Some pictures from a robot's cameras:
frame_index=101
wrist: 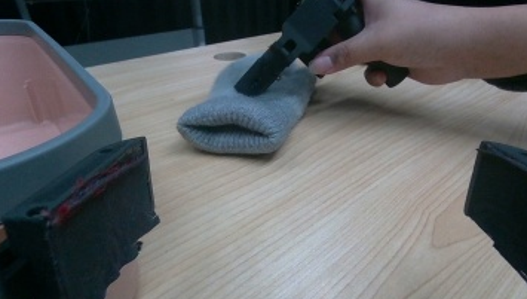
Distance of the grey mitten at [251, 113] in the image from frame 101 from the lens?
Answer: 23.1 cm
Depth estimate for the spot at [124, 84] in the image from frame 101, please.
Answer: 40.0 cm
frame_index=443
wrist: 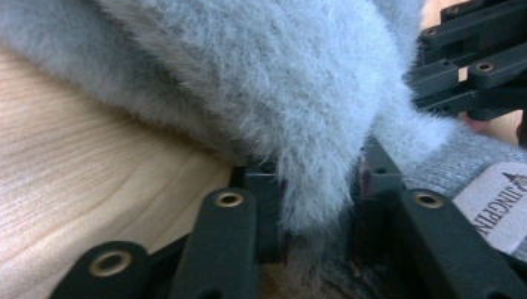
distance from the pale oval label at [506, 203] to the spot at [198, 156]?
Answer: 9.2 cm
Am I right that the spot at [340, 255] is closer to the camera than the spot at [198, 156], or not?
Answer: yes
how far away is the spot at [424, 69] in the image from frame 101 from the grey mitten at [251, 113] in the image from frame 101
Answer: 15.2 cm
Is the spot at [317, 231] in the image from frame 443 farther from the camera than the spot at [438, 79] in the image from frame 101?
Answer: no
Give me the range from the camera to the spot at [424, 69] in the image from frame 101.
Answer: 26.0 cm
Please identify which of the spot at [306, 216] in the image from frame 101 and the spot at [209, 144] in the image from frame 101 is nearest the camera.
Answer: the spot at [306, 216] in the image from frame 101
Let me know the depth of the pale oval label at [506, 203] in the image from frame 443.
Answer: 8.0 cm
